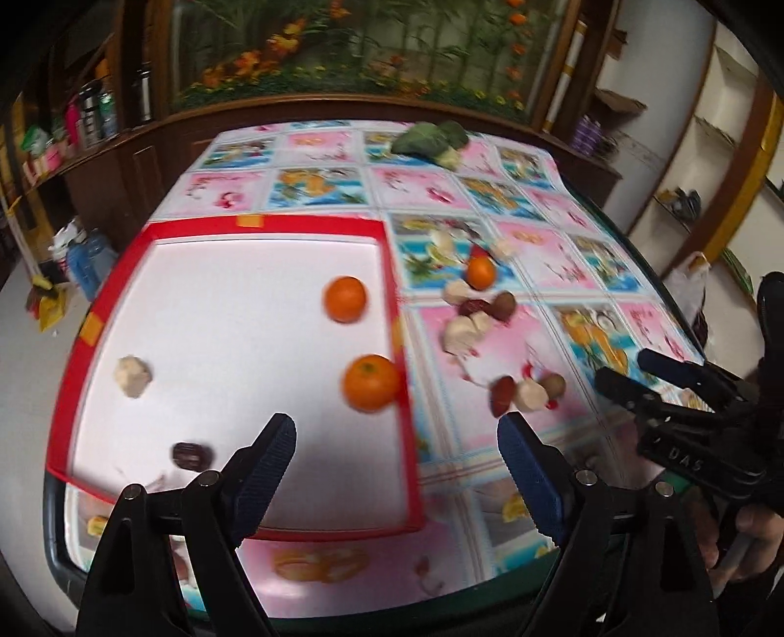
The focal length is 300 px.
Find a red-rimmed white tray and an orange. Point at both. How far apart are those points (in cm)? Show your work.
Red-rimmed white tray: pixel (216, 302), depth ≈ 21.5 cm
Orange: pixel (371, 379), depth ≈ 17.0 cm
Difference in the image plane ≈ 14.4 cm
Depth difference = 21.5 - 17.0 = 4.5 cm
Distance = sqrt(difference in the image plane^2 + depth difference^2) = sqrt(14.4^2 + 4.5^2) = 15.1 cm
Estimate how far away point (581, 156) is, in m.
1.132
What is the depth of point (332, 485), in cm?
15.5
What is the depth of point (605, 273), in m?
0.365
